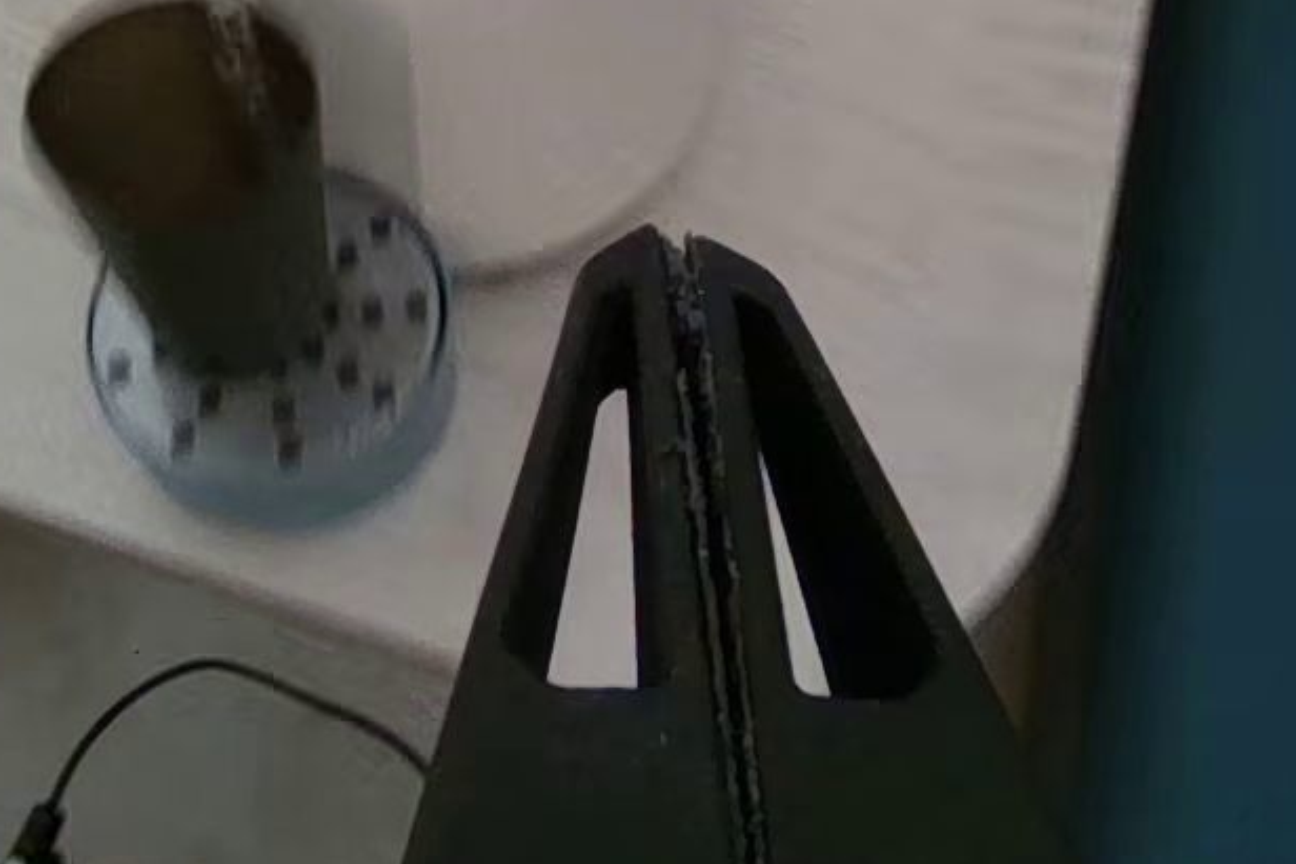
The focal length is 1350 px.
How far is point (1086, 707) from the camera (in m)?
0.784
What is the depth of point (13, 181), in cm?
53.4
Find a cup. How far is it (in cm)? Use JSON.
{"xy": [203, 177], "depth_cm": 37.9}
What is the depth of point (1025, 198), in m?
0.534
